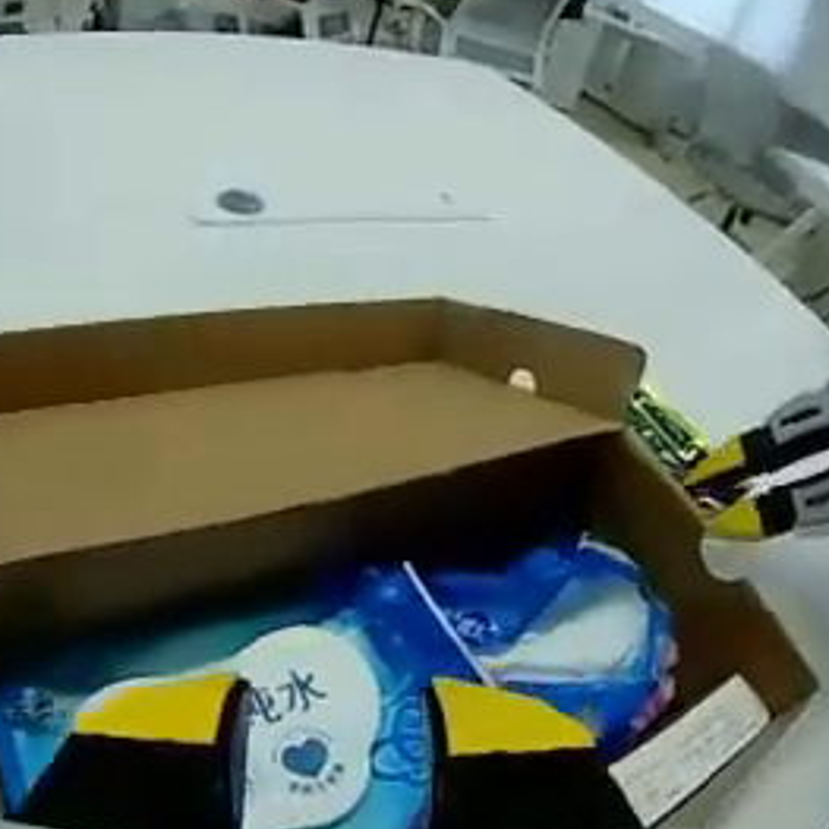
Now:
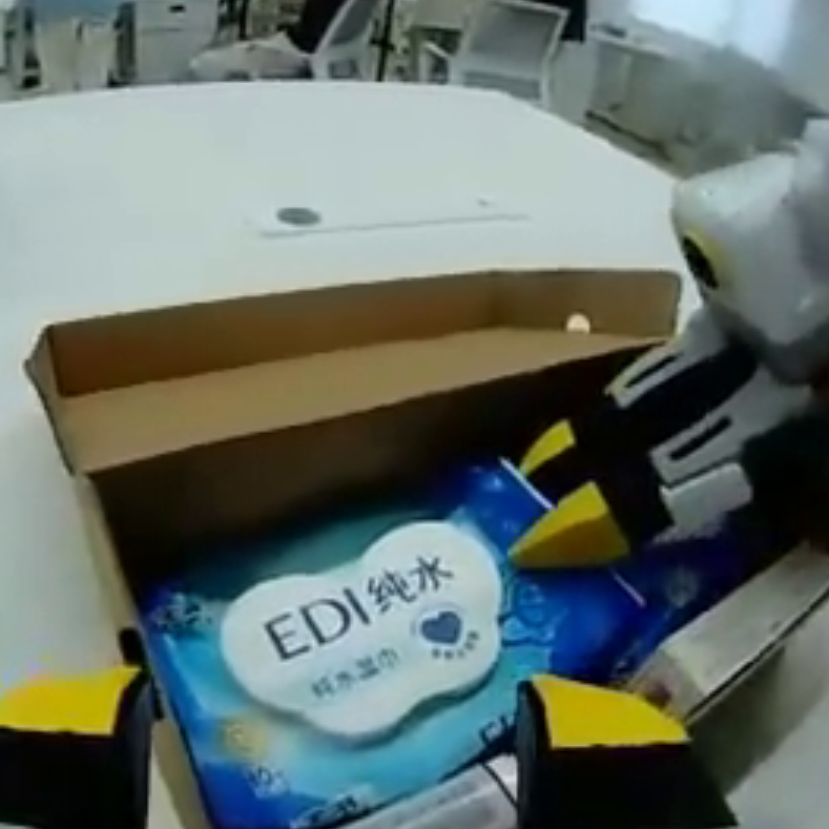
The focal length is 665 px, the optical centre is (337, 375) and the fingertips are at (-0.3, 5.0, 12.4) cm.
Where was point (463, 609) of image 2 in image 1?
[332, 737]
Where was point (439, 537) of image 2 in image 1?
[318, 648]
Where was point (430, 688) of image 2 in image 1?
[283, 824]
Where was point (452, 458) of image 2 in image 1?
[348, 554]
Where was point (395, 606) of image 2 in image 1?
[257, 726]
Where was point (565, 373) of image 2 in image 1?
[490, 467]
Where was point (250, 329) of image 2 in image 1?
[159, 353]
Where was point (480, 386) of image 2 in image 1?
[380, 486]
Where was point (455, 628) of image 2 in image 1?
[319, 760]
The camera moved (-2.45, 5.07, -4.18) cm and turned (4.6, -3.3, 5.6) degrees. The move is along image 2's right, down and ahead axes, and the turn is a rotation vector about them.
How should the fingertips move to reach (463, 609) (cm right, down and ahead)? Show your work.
Same point in image 1: (332, 737)
Lens distortion: too large to triangulate
Depth ≈ 23.5 cm
Right of the camera ≈ 4.7 cm
Down from the camera ≈ 8.7 cm
From the fingertips = (right, down, depth) - fingertips = (4.7, 8.7, 23.5) - (-0.3, 5.0, 12.4) = (5.0, 3.7, 11.1) cm
If I closed now, would that point be between the fingertips? no
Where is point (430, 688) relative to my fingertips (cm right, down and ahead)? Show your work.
Same point in image 1: (283, 824)
Lens distortion: too large to triangulate
Depth ≈ 21.1 cm
Right of the camera ≈ 3.2 cm
Down from the camera ≈ 10.8 cm
From the fingertips = (right, down, depth) - fingertips = (3.2, 10.8, 21.1) - (-0.3, 5.0, 12.4) = (3.5, 5.8, 8.7) cm
If I closed now, would that point be between the fingertips? no
